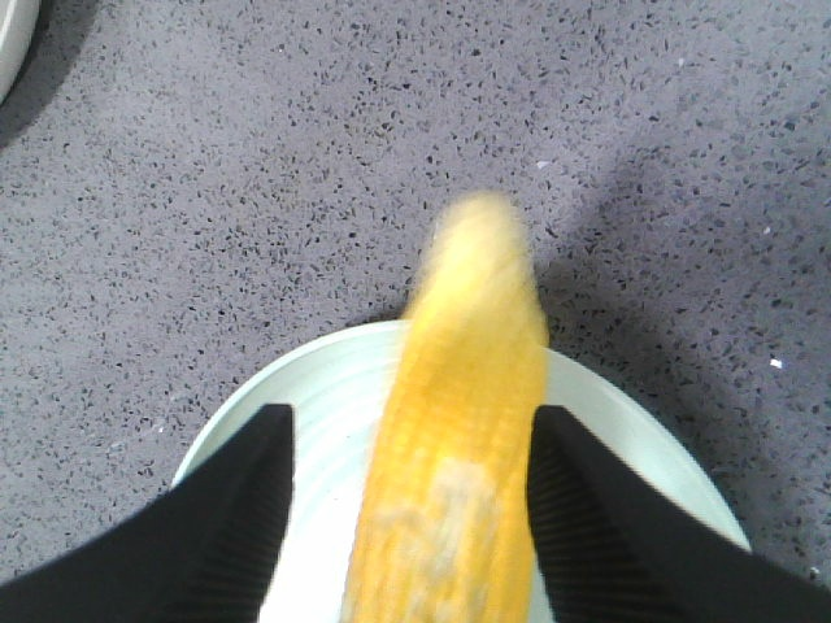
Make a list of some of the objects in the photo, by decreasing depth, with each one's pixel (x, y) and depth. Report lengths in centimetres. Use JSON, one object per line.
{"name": "white object", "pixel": [18, 18], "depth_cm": 25.7}
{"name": "white plate", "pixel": [336, 384], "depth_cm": 21.2}

